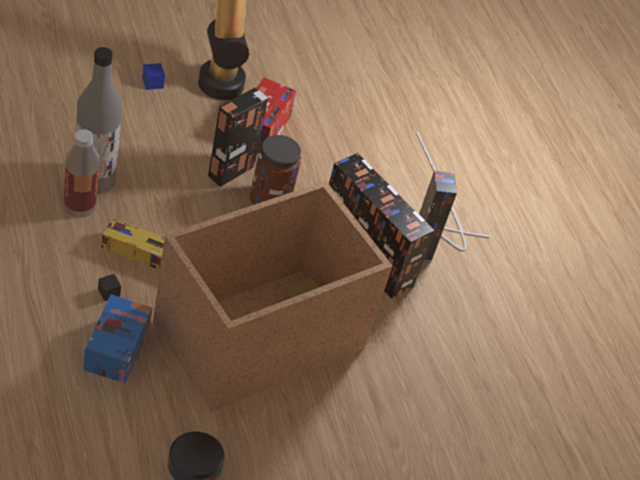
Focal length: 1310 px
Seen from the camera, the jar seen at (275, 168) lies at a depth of 2.31 meters.
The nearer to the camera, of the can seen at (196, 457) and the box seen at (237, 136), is the can.
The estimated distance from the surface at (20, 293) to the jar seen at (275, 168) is 0.49 meters.
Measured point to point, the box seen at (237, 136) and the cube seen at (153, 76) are 0.29 meters apart.
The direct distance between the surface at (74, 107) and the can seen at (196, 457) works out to 0.82 meters.
